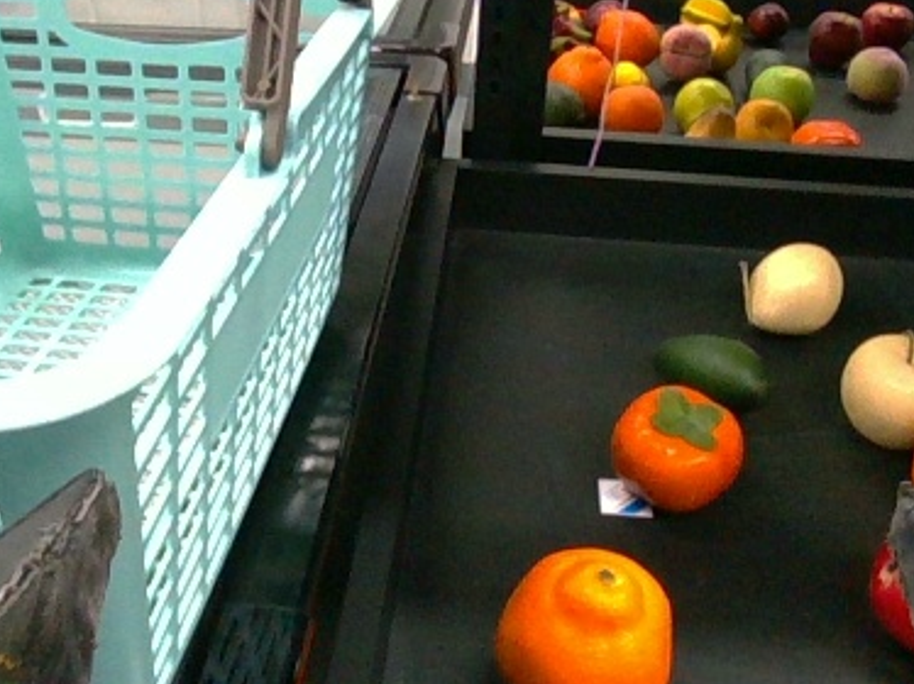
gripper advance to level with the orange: 0.260 metres.
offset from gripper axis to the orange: 0.077 metres right, 0.318 metres down.
